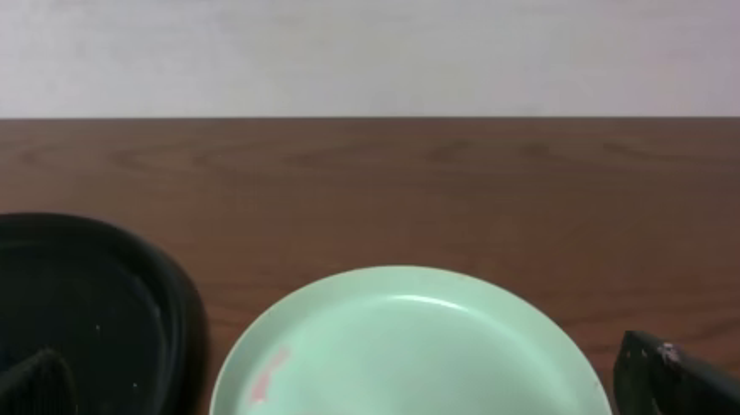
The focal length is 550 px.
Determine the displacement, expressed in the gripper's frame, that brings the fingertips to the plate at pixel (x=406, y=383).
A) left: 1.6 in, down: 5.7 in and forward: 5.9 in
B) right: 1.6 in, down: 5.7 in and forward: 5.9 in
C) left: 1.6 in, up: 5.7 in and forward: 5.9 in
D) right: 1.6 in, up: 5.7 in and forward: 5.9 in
B
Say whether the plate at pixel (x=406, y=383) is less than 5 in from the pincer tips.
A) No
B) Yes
A
